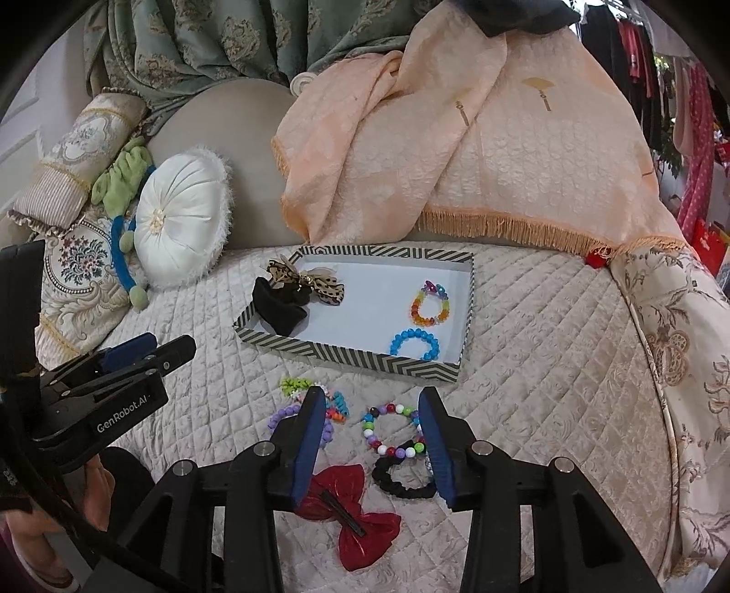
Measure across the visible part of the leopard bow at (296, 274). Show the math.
Physical size ≈ 13.1 cm
Edge pixels: (267, 264), (344, 292)
Apparent size = sqrt((344 - 267)^2 + (292 - 264)^2) = 82 px
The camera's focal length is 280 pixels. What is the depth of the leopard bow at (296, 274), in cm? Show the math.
Depth = focal length * physical size / apparent size = 280 * 13.1 / 82 = 44.7 cm
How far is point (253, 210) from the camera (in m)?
0.651
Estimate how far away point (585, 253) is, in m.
0.449
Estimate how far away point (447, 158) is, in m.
0.411
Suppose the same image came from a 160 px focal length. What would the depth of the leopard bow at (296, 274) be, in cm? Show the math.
Depth = focal length * physical size / apparent size = 160 * 13.1 / 82 = 25.6 cm
